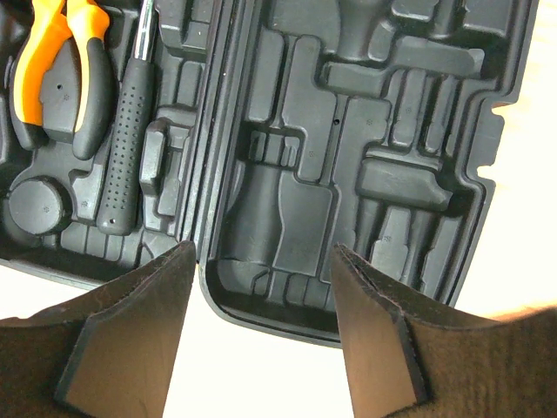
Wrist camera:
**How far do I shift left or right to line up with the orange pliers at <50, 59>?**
12.9 cm to the left

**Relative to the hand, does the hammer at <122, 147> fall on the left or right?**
left

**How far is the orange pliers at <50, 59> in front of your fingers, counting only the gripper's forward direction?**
11.6 cm

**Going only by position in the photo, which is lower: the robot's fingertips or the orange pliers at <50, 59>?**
the robot's fingertips

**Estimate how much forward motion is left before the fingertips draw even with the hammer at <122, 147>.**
7.3 cm

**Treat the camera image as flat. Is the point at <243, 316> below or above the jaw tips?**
below

